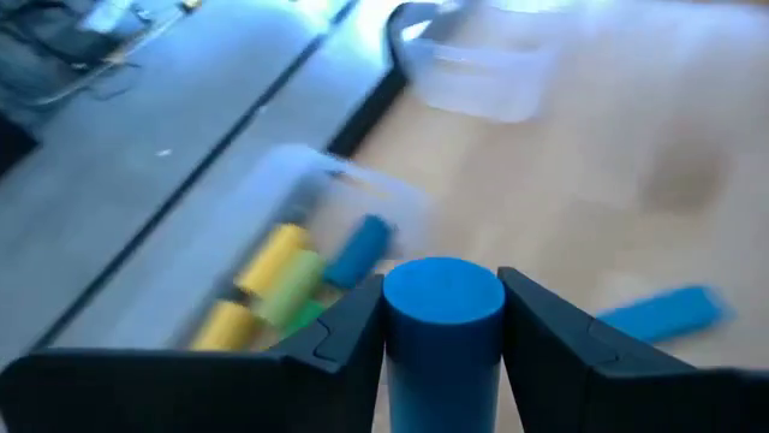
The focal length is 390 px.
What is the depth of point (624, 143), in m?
0.329
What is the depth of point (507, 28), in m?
0.435
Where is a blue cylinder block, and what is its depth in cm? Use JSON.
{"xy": [443, 327], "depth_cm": 8.1}
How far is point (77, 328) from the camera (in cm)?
142.2
